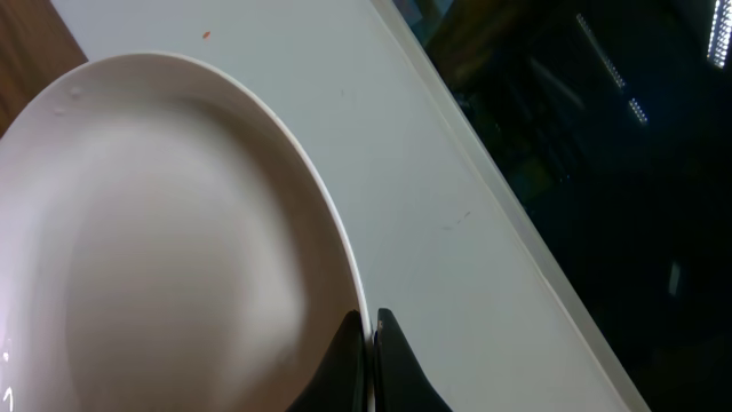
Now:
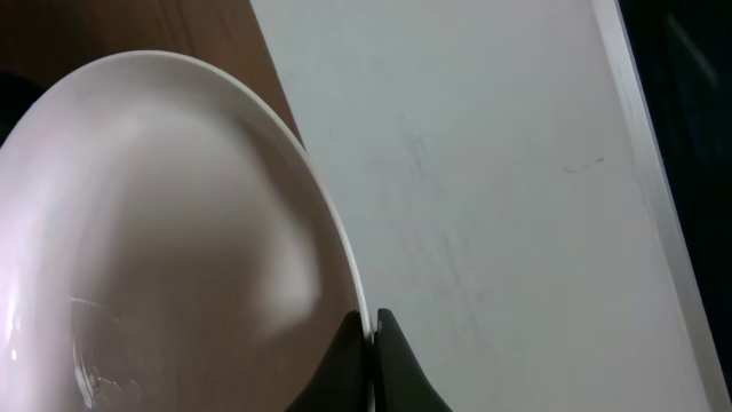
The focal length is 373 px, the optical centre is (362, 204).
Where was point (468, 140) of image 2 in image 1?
[361, 221]
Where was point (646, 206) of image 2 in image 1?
[521, 246]
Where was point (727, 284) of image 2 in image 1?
[604, 296]
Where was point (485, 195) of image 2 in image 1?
[389, 266]
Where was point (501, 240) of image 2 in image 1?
[414, 305]
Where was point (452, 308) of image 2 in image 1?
hidden
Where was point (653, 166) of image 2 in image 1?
[516, 211]
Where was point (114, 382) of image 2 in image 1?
out of view
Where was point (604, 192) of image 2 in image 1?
[485, 242]
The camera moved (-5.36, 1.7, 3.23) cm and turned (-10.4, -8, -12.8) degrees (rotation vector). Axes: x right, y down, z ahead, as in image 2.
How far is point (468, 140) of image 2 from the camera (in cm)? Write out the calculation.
In image 1: (361, 221)
Lens distortion: small
Without the rotation = (361, 221) rotated by (10.4, 8, 12.8) degrees = (417, 159)
Shift in x = 417 − 468 = -51 px
Pixels from centre = 417 − 362 = 55 px
Depth = (focal length × move right − pixels from centre × move ahead) / shift = (373 × (-5.36) − 55 × 3.23) / (-51) = (-1999.28 − 177.65) / (-51) = -2176.93 / (-51) = 42.7 cm
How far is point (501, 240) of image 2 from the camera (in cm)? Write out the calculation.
In image 1: (414, 305)
Lens distortion: small
Without the rotation = (414, 305) rotated by (10.4, 8, 12.8) degrees = (449, 252)
Shift in x = 449 − 501 = -52 px
Pixels from centre = 449 − 362 = 87 px
Depth = (focal length × move right − pixels from centre × move ahead) / shift = (373 × (-5.36) − 87 × 3.23) / (-52) = (-1999.28 − 281.01) / (-52) = -2280.29 / (-52) = 43.9 cm
